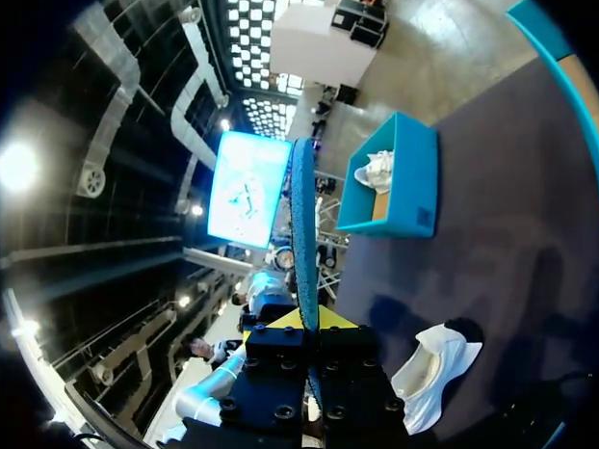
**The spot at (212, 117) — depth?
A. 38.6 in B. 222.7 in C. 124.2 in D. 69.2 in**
B.

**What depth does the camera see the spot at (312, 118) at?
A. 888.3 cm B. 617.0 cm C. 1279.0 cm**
B.

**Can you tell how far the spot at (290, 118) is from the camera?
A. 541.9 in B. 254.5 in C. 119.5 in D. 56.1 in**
B.

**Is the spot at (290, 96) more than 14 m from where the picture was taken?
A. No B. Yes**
A.

